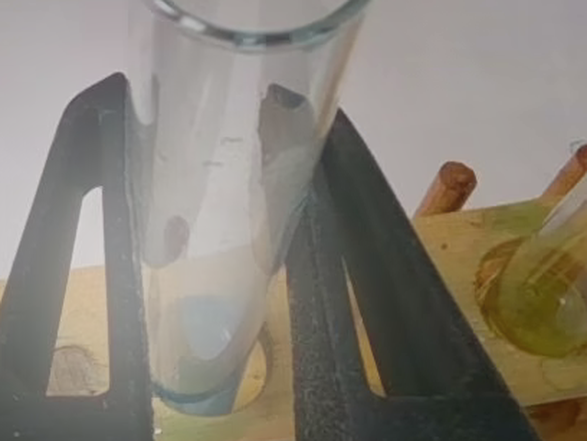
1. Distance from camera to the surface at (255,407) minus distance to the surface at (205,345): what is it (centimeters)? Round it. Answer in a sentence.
The extra depth of the surface at (255,407) over the surface at (205,345) is 2 cm.
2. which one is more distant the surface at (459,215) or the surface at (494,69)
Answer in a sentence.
Between the surface at (459,215) and the surface at (494,69), the object deeper in the scene is the surface at (494,69).
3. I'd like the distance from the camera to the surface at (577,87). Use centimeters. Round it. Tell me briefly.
The surface at (577,87) sits 32 cm from the camera.
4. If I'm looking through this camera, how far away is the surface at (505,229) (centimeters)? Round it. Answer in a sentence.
Relative to the camera, the surface at (505,229) sits at a depth of 18 cm.
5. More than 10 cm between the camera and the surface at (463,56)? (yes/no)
yes
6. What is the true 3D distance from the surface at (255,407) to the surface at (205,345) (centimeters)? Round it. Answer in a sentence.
The direct distance between the surface at (255,407) and the surface at (205,345) works out to 3 cm.
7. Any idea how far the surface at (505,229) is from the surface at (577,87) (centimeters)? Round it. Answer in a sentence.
As the crow flies, the surface at (505,229) to the surface at (577,87) is 15 cm.
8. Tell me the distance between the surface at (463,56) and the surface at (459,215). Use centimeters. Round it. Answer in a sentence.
The actual distance between the surface at (463,56) and the surface at (459,215) is close to 15 cm.
